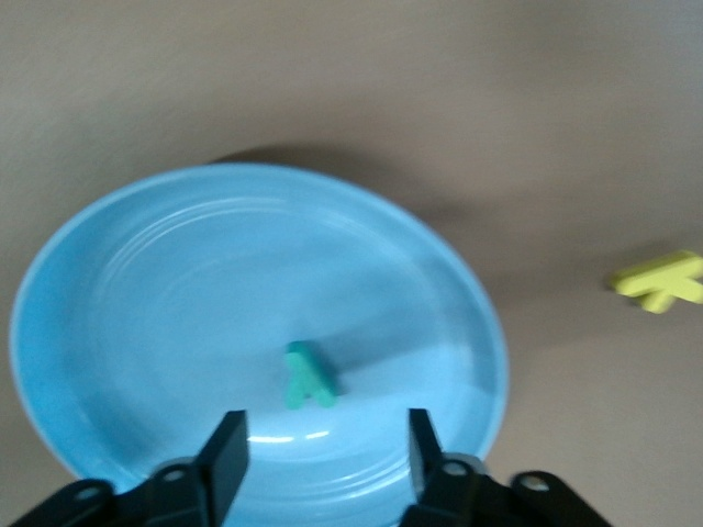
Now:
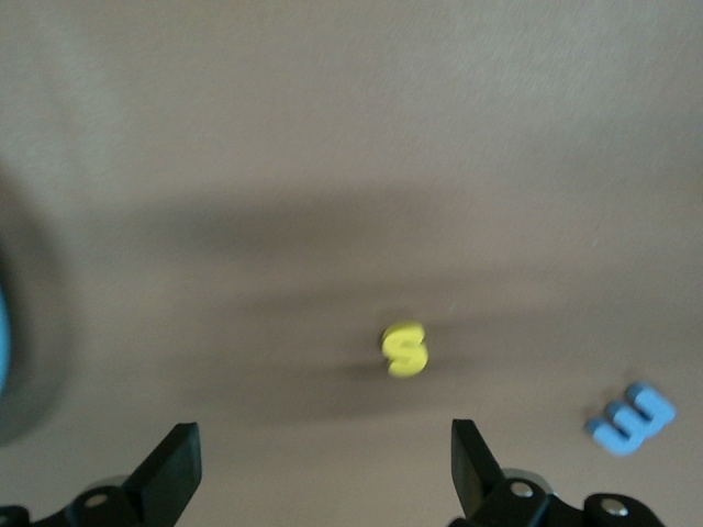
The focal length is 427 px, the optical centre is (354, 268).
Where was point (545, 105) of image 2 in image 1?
out of view
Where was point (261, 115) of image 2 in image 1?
out of view
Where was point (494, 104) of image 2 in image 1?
out of view
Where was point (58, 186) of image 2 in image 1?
[550, 227]
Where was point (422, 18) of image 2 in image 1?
out of view
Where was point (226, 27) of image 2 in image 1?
out of view
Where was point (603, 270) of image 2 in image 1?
out of view
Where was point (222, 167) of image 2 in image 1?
out of view
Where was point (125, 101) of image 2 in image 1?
[664, 120]
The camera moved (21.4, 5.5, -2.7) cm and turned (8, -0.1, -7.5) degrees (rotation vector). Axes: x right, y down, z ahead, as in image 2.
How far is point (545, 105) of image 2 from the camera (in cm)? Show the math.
In image 1: out of view, so can't triangulate
Estimated depth ≈ 17.5 cm
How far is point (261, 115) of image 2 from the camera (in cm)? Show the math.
In image 1: out of view, so can't triangulate
Estimated depth ≈ 18.1 cm
